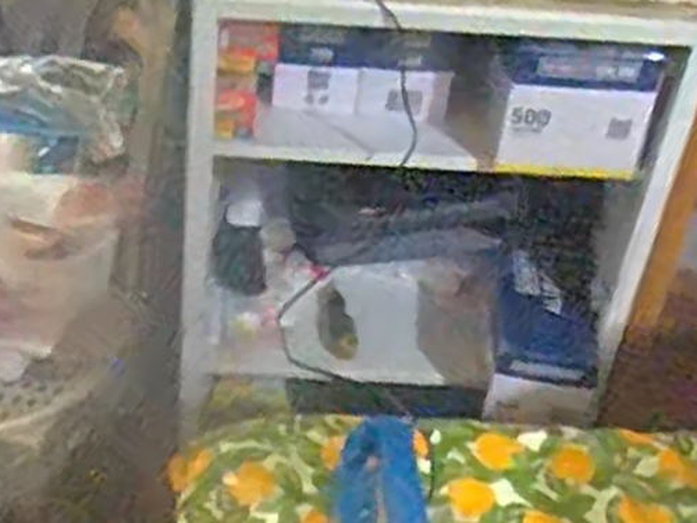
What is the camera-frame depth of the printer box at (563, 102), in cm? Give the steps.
Edges: (481, 110), (655, 110)
Physical size across the view ≈ 17.8 cm
Size in pixels = 655 − 481 = 174 px
Focal length ≈ 1020 px
Depth = focal length × physical size ÷ size in pixels = 1020 × 17.8 ÷ 174 = 104.3 cm
